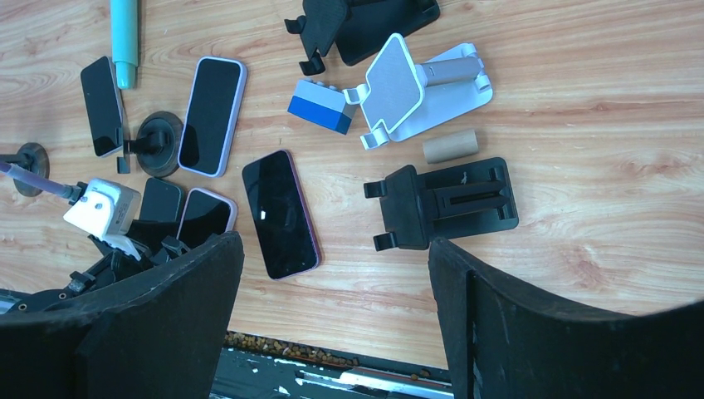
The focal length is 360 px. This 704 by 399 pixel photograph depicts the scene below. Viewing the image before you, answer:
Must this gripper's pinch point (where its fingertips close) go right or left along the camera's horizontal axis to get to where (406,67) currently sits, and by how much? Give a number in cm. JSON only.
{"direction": "right", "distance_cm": 5.3}

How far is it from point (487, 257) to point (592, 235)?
0.091 metres

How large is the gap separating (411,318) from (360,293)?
60mm

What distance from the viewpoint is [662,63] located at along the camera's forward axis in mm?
300

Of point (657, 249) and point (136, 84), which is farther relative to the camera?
point (136, 84)

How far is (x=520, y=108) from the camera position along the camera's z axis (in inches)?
13.34

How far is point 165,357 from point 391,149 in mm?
323

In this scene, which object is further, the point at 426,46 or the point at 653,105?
the point at 426,46

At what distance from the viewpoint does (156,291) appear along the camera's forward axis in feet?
0.280

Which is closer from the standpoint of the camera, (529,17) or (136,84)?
(529,17)

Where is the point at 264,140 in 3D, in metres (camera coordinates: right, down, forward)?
(-0.104, -0.070, 0.443)

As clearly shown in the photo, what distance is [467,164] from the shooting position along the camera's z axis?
13.69 inches

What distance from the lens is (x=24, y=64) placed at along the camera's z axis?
631 mm

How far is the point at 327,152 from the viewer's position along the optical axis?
0.412 m

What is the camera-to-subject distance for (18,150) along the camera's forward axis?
23.74 inches

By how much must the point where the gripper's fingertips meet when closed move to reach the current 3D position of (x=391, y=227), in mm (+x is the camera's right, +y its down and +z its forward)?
(47, 11, 194)

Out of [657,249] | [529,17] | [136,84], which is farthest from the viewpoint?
[136,84]

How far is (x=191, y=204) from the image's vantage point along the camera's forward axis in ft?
1.547

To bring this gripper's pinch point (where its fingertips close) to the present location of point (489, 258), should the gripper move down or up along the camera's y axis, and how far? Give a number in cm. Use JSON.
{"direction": "down", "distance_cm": 4.2}

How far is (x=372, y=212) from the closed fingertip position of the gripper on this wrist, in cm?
24.4

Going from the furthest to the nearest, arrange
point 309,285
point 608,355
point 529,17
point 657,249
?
point 309,285 > point 529,17 > point 657,249 > point 608,355

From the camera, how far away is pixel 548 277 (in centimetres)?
32.7

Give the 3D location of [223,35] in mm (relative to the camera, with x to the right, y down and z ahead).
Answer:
(-166, -215, 471)

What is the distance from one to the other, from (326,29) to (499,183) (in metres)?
0.219

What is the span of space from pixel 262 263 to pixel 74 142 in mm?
408

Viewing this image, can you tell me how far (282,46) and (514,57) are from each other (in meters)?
0.264

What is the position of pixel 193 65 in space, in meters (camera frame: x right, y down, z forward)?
(-0.215, -0.182, 0.489)
